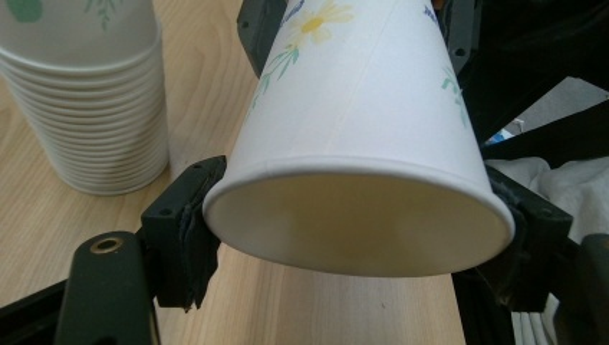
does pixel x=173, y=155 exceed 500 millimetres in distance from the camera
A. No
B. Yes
A. No

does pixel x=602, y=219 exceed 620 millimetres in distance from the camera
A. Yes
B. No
B. No

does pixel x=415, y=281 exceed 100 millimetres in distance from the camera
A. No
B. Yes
B. Yes

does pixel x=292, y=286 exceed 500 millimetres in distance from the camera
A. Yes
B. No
B. No

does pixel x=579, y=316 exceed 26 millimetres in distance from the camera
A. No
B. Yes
B. Yes

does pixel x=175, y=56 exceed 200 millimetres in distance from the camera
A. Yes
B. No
A. Yes

